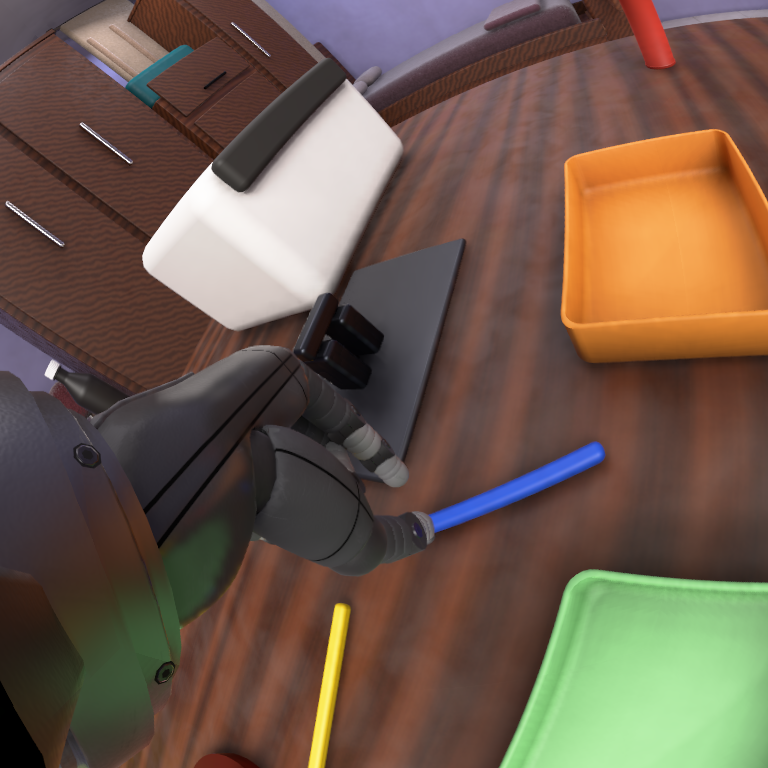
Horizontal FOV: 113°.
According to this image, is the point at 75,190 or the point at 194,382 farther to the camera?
the point at 75,190

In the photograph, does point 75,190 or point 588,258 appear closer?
point 588,258

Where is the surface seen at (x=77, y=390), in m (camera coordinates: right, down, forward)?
(-0.475, 0.010, 0.474)

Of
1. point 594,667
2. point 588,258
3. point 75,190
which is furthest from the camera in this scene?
point 75,190

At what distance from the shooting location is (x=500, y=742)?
11.4 centimetres

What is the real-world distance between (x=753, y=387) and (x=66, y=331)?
1714mm

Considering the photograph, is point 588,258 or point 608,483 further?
point 588,258

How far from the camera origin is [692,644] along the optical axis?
0.09 meters

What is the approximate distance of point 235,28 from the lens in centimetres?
153.5

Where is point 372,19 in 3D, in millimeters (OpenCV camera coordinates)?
(-100, -3162, 2337)

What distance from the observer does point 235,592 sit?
26.8 centimetres

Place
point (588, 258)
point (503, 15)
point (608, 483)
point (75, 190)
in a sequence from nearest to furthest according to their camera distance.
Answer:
point (608, 483) < point (588, 258) < point (75, 190) < point (503, 15)

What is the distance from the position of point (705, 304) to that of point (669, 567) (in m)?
0.13

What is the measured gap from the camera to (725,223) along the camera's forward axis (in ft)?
0.50

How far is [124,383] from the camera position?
133.0 centimetres

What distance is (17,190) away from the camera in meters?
0.90

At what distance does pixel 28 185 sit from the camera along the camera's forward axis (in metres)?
0.94

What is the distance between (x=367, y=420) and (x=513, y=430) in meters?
0.10

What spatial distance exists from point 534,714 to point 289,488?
0.12 metres

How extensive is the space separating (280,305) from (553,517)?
12.82 inches

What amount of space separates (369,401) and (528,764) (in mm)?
235

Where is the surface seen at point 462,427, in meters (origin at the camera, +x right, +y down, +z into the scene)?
(0.044, 0.025, 0.217)

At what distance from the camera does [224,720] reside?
204 mm
